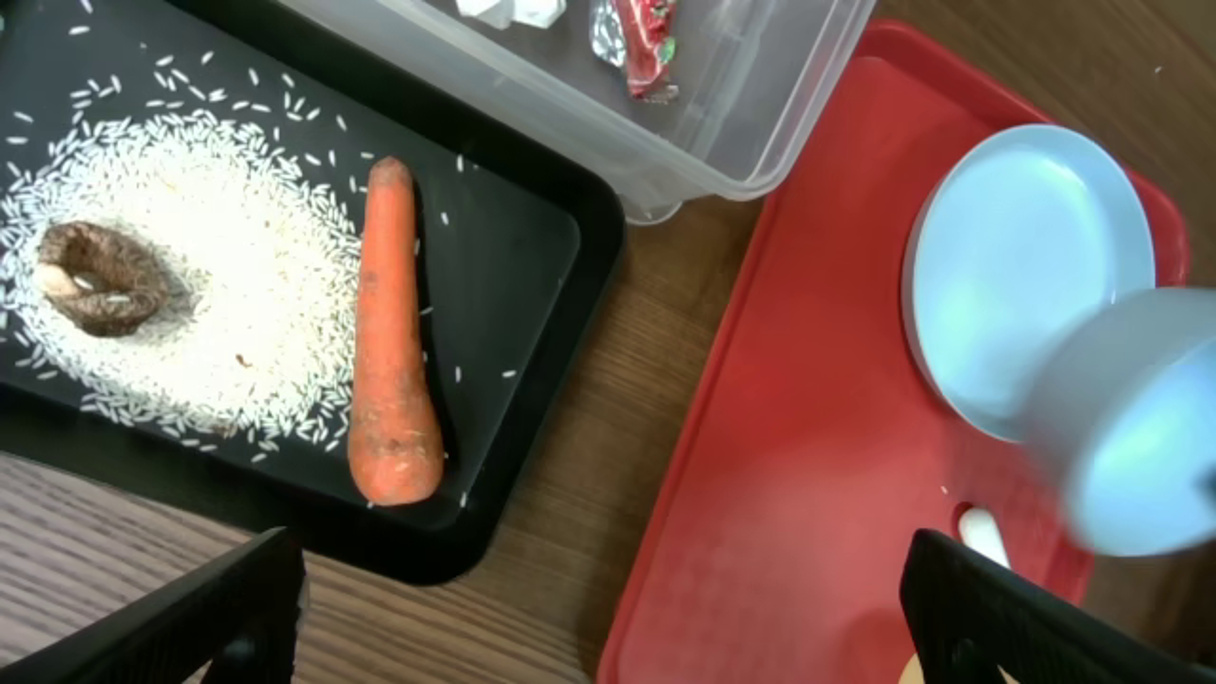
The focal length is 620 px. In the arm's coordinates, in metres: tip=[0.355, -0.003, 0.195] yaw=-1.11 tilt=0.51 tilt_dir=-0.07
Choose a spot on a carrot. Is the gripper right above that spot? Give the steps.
Carrot: pixel (394, 455)
Where the gripper would land: (488, 403)
Offset right in the picture ~ -0.040 m
Offset up in the picture ~ -0.016 m
Picture right, in the arm's axes = (cos(yaw), sin(yaw)) = (cos(-1.11), sin(-1.11)) = (0.445, -0.896)
Picture up, in the arm's axes = (-sin(yaw), cos(yaw)) = (0.896, 0.445)
Move = offset right * picture right + offset up * picture up = -0.040 * (0.445, -0.896) + (-0.016) * (0.896, 0.445) = (-0.032, 0.029) m
Target = tip + move = (0.355, -0.003) + (-0.032, 0.029) = (0.323, 0.026) m
Length of the move = sqrt((-0.032)**2 + 0.029**2) = 0.043 m
Lined up (within 0.02 m)? 0.043 >= 0.02, so no
